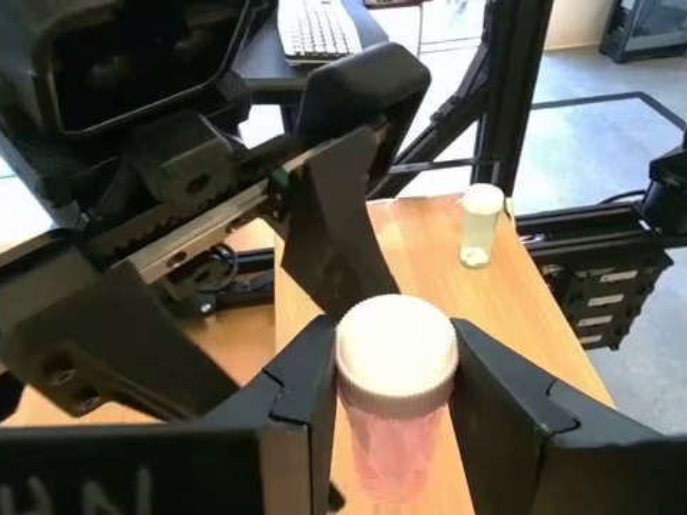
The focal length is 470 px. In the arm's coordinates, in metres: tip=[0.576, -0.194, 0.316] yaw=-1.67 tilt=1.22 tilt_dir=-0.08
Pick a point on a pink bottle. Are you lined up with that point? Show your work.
Pink bottle: pixel (394, 375)
Going straight down, the gripper lands at: (400, 342)
Offset right in the image: about -0.002 m
Offset up in the image: about -0.015 m
Image right, in the arm's axes = (cos(yaw), sin(yaw)) = (cos(-1.67), sin(-1.67)) = (-0.099, -0.995)
Image up, in the arm's axes = (-sin(yaw), cos(yaw)) = (0.995, -0.099)
Move = offset right * image right + offset up * image up = -0.002 * (-0.099, -0.995) + (-0.015) * (0.995, -0.099) = (-0.015, 0.003) m
New position = tip + move = (0.576, -0.194) + (-0.015, 0.003) = (0.561, -0.191) m
Length of the move = sqrt((-0.015)^2 + 0.003^2) = 0.015 m
Lined up (within 0.02 m)? 0.015 < 0.02, so yes
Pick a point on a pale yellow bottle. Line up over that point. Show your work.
Pale yellow bottle: pixel (481, 228)
Going straight down, the gripper lands at: (400, 342)
Offset right in the image: about 0.071 m
Offset up in the image: about 0.194 m
Image right, in the arm's axes = (cos(yaw), sin(yaw)) = (cos(-1.67), sin(-1.67)) = (-0.099, -0.995)
Image up, in the arm's axes = (-sin(yaw), cos(yaw)) = (0.995, -0.099)
Move = offset right * image right + offset up * image up = 0.071 * (-0.099, -0.995) + 0.194 * (0.995, -0.099) = (0.186, -0.090) m
New position = tip + move = (0.576, -0.194) + (0.186, -0.090) = (0.762, -0.284) m
Length of the move = sqrt(0.186^2 + (-0.090)^2) = 0.207 m
Lined up before moving (within 0.02 m)? 0.207 >= 0.02, so no
